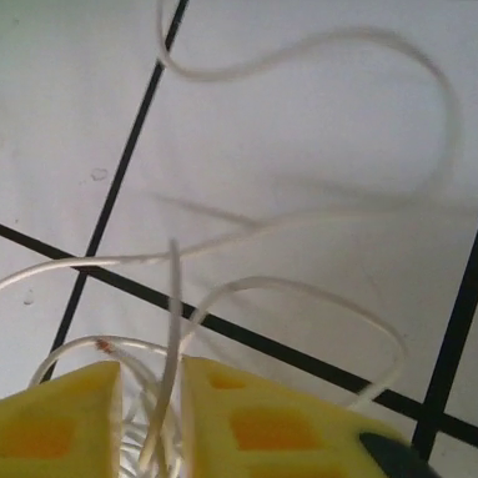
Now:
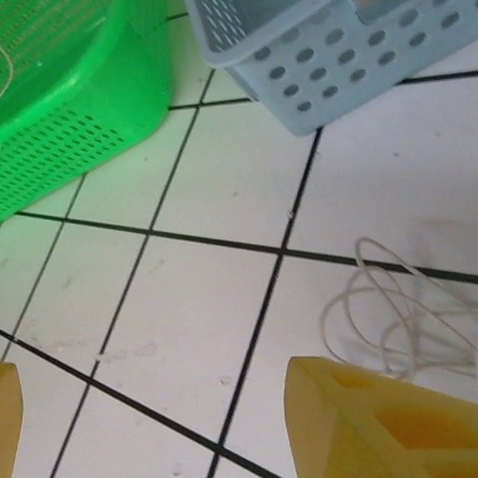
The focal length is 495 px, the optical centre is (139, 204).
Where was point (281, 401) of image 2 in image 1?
[175, 195]
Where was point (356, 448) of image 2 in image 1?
on the gripper
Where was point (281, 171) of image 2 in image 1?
out of view
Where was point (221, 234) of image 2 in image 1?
out of view
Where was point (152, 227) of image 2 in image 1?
out of view
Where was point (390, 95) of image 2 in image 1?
out of view
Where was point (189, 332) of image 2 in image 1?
[49, 115]
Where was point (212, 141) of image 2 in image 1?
out of view
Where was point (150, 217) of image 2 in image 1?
out of view
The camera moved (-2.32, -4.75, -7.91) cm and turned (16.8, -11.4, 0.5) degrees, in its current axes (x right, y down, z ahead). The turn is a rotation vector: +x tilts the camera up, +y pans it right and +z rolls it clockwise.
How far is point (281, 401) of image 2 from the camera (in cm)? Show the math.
Same point in image 1: (175, 195)
Lens distortion: small
With the camera's turn undone = (175, 195) rotated by (-16.8, 11.4, -0.5) degrees = (282, 346)
Disparity in y = 346 - 401 = -55 px
Pixels from centre = 346 - 204 = 142 px
Depth = (focal length * move down - pixels from centre * move ahead) / disparity = (495 * (-4.75) - 142 * (-7.91)) / (-55) = (-2351.25 - (-1123.22)) / (-55) = -1228.03 / (-55) = 22.3 cm
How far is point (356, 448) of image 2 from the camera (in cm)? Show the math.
Same point in image 1: it moves with the camera, so can't triangulate
Estimated depth ≈ 6.4 cm
